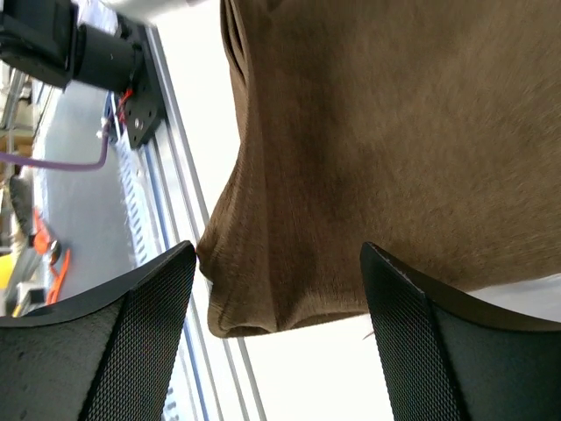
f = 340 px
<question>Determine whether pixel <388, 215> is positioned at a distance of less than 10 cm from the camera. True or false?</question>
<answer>False.</answer>
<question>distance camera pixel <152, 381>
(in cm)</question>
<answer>About 10.3 cm.</answer>
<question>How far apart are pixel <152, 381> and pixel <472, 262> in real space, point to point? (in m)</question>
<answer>About 0.121 m.</answer>
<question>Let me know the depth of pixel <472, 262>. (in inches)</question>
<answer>About 5.2 in.</answer>
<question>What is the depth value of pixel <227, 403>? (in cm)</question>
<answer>About 24.8 cm.</answer>
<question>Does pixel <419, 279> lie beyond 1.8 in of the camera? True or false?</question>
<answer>True.</answer>
